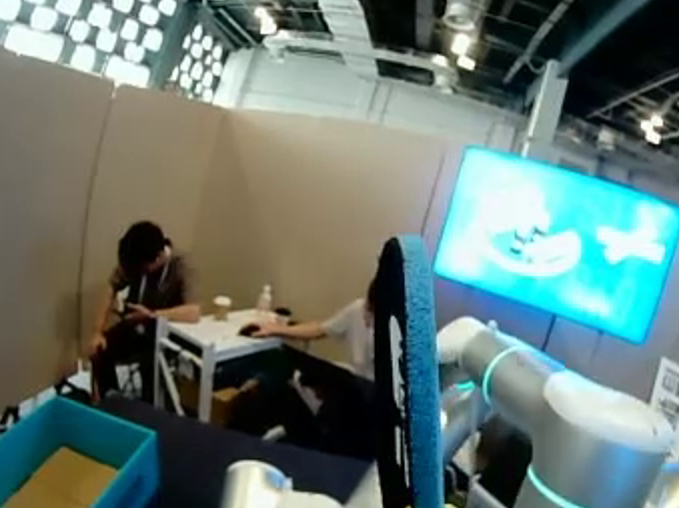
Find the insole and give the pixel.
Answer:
(417, 397)

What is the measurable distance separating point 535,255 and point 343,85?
7180 millimetres

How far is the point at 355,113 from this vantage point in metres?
7.995

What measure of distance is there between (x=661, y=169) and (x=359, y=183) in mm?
7393

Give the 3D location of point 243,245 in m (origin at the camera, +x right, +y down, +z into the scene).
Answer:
(-0.588, -0.070, 2.556)

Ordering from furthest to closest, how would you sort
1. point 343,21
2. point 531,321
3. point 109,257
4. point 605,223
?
1. point 343,21
2. point 109,257
3. point 531,321
4. point 605,223

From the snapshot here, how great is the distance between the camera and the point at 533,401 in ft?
1.145

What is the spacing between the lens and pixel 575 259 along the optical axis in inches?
63.84

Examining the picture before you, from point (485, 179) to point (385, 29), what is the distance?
676.1 centimetres

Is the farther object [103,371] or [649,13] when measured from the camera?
[649,13]

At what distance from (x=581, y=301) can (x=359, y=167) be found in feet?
4.415

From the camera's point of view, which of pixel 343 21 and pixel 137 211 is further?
pixel 343 21

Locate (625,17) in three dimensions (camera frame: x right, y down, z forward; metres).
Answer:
(3.170, -3.215, 3.775)

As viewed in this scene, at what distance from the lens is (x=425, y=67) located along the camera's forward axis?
7418 mm

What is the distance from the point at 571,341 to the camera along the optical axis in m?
1.851

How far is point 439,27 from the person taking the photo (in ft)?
21.496

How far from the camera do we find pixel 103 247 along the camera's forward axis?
232.4 cm

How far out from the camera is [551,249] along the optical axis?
168.0 cm
